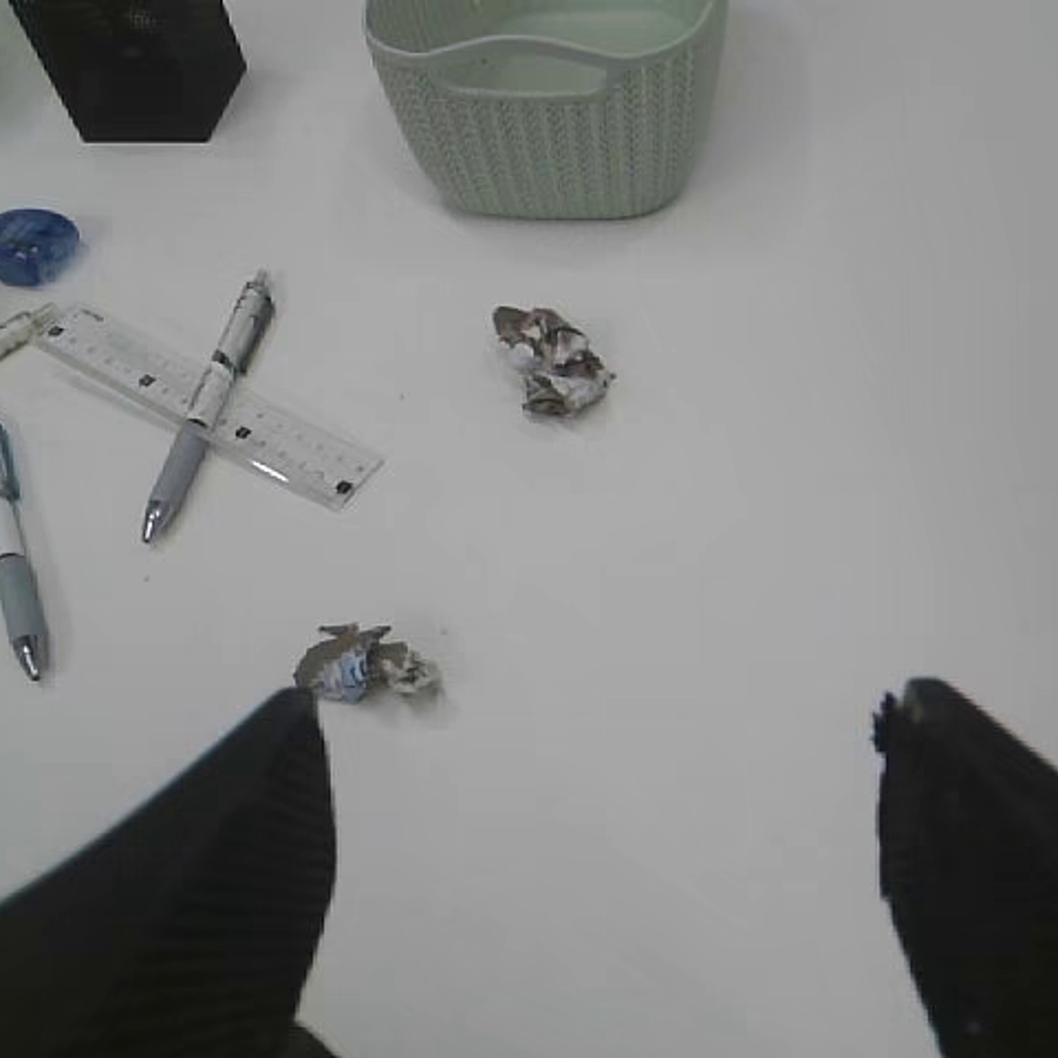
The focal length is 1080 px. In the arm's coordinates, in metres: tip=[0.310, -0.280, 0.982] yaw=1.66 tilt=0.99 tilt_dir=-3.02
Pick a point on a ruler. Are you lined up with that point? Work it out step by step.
Ruler: at (325, 468)
Spot straight below the gripper: (635, 990)
Error right in the image ≈ -0.118 m
Error up in the image ≈ 0.196 m
Image right, in the arm's axes = (cos(yaw), sin(yaw)) = (cos(1.66), sin(1.66)) = (-0.089, 0.996)
Image up, in the arm's axes = (-sin(yaw), cos(yaw)) = (-0.996, -0.089)
Move = error right · image right + error up · image up = -0.118 · (-0.089, 0.996) + 0.196 · (-0.996, -0.089) = (-0.185, -0.135) m
Target = tip + move = (0.310, -0.280) + (-0.185, -0.135) = (0.125, -0.415) m
Distance to move = √((-0.185)² + (-0.135)²) = 0.229 m
Lined up (within 0.02 m)? 0.229 ≥ 0.02, so no
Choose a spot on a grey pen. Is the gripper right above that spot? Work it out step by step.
Grey pen: at (250, 318)
Spot straight below the gripper: (635, 990)
Error right in the image ≈ -0.161 m
Error up in the image ≈ 0.278 m
Image right, in the arm's axes = (cos(yaw), sin(yaw)) = (cos(1.66), sin(1.66)) = (-0.089, 0.996)
Image up, in the arm's axes = (-sin(yaw), cos(yaw)) = (-0.996, -0.089)
Move = error right · image right + error up · image up = -0.161 · (-0.089, 0.996) + 0.278 · (-0.996, -0.089) = (-0.263, -0.185) m
Target = tip + move = (0.310, -0.280) + (-0.263, -0.185) = (0.047, -0.465) m
Distance to move = √((-0.263)² + (-0.185)²) = 0.322 m
Lined up (within 0.02 m)? 0.322 ≥ 0.02, so no
